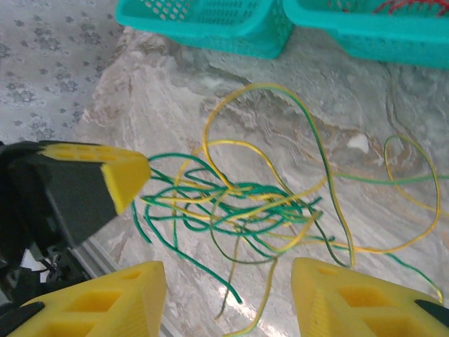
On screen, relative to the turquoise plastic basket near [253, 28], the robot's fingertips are lower.
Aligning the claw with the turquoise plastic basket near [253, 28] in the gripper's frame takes 26mm to the right and 82mm up.
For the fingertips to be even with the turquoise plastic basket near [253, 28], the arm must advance 215mm.
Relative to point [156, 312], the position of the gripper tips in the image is higher.
